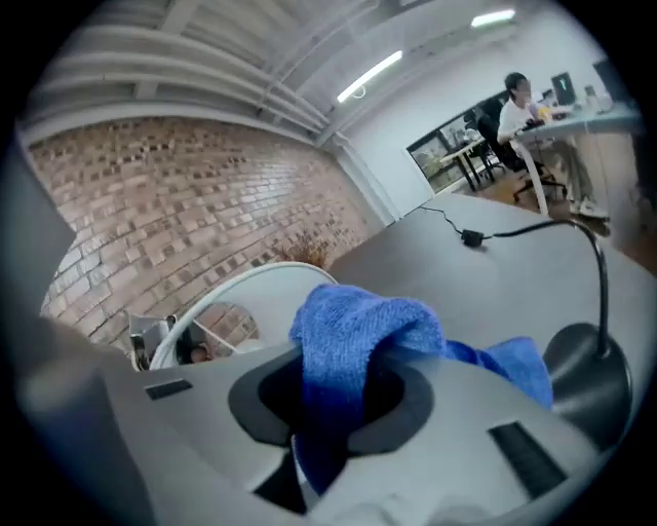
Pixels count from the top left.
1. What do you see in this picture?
I see a fuzzy blue cloth close to the camera, a grey tabletop with a black cable and a dark rounded object, a white-framed chair by a brick wall, and a person sitting at a desk in the background.
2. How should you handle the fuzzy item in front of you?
Pinch a fold and lift gently.
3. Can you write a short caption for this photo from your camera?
A blue cloth hangs in front of a gripper beside a grey table in an office with a brick wall.
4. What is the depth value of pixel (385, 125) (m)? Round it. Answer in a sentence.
That's 2.6 m.
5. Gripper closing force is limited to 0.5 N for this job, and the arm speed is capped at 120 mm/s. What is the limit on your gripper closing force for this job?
My gripper closing force is limited to 0.5 N.
